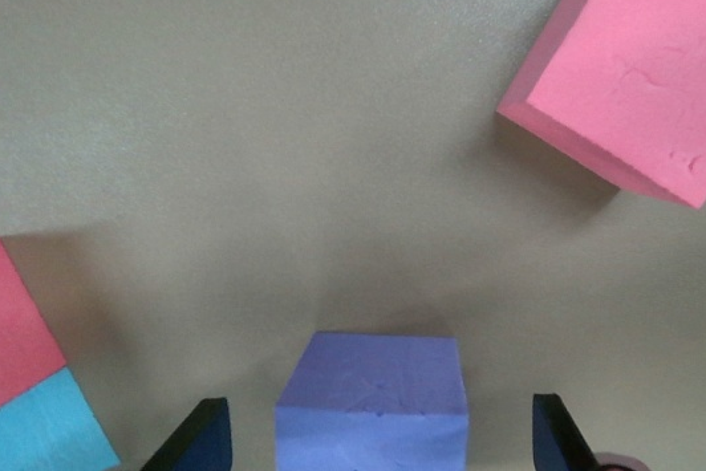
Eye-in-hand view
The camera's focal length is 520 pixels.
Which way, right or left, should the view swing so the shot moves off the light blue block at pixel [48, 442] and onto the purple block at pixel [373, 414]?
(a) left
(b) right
b
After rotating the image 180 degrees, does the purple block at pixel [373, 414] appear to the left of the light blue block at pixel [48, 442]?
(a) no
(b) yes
b
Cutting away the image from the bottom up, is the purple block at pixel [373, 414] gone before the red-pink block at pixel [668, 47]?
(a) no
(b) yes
b
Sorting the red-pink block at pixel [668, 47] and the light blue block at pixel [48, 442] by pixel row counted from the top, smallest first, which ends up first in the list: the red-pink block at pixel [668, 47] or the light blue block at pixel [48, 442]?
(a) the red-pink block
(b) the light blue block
a
